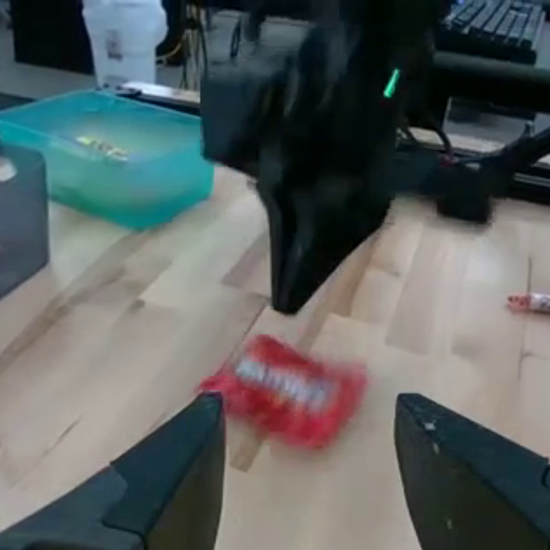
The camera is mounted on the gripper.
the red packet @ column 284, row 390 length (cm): 8.0
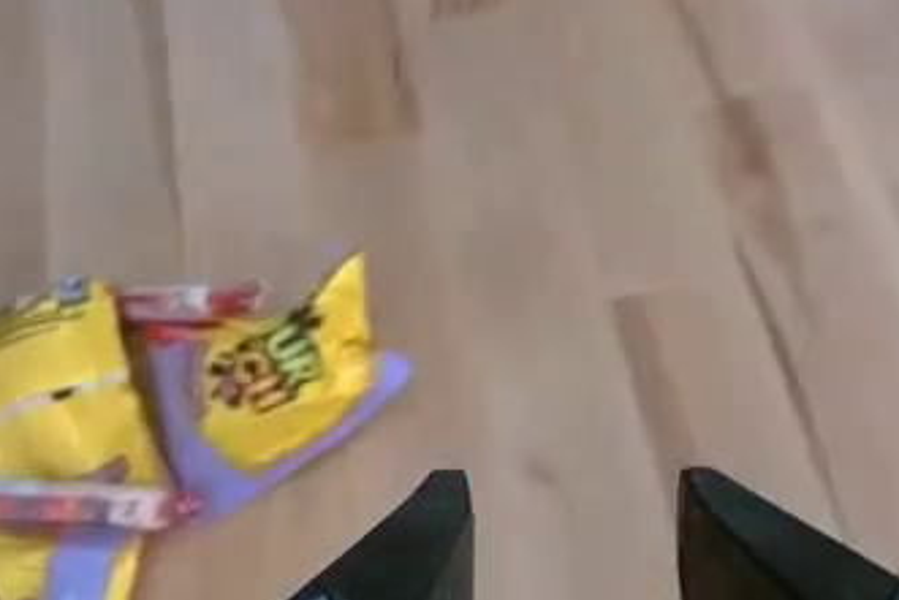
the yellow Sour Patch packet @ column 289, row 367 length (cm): 5.1
